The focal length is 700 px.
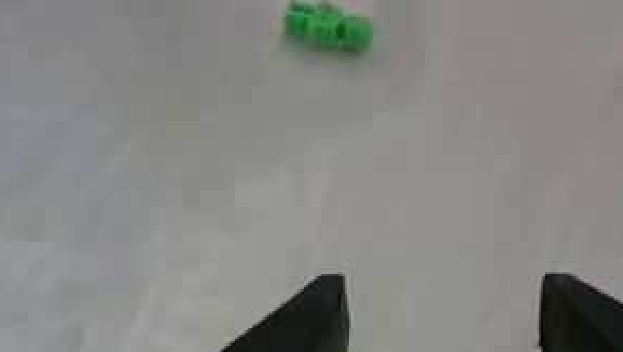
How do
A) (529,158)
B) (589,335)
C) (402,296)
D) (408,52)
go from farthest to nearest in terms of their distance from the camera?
(408,52) > (529,158) > (402,296) > (589,335)

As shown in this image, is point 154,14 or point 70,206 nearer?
point 70,206

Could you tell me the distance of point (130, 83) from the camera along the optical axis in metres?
0.244

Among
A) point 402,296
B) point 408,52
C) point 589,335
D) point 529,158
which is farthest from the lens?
point 408,52

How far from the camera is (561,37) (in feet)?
0.989

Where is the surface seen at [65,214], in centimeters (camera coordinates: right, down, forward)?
(-6.9, 1.1, 20.4)

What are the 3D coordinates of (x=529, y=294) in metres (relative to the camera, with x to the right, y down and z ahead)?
(0.067, 0.036, 0.208)

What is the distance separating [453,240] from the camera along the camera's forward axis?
0.715ft

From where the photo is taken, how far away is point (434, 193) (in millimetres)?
230

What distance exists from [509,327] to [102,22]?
0.584ft

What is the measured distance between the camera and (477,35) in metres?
0.292

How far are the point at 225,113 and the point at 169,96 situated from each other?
20mm

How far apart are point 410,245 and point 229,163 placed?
63 mm

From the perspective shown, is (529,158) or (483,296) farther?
(529,158)

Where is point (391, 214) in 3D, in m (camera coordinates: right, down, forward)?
(0.026, 0.012, 0.221)

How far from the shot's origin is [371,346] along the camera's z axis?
189mm

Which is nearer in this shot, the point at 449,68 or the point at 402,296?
the point at 402,296

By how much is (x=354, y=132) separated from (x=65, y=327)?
112 mm

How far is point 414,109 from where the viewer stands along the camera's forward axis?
25.7 centimetres

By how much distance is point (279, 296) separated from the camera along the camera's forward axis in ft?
0.642

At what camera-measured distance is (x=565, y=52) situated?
0.967 feet

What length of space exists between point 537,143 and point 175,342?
14.9cm

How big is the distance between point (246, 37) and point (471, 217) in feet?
0.359
